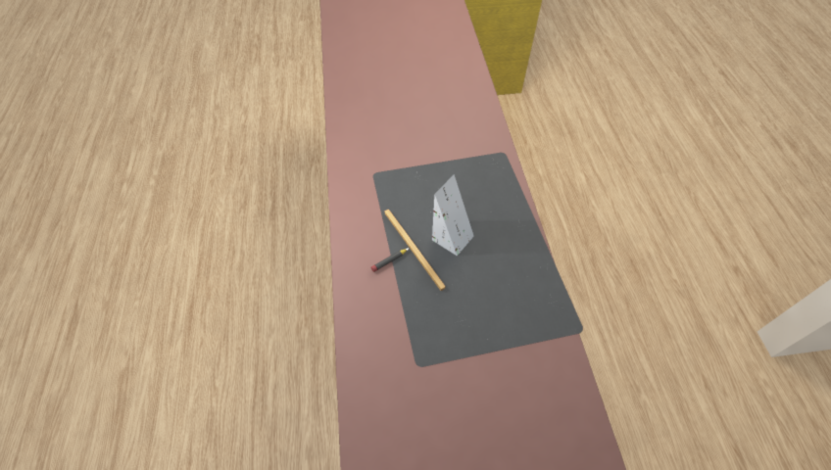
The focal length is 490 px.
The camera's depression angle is 55°.
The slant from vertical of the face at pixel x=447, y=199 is 23°.
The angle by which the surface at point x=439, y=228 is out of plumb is 0°.
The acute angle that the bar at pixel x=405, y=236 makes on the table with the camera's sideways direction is 58°.
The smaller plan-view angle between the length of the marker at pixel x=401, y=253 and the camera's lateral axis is 35°.
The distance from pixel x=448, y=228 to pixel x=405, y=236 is 12.7 cm.
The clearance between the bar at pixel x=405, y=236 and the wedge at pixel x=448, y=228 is 4.9 cm.
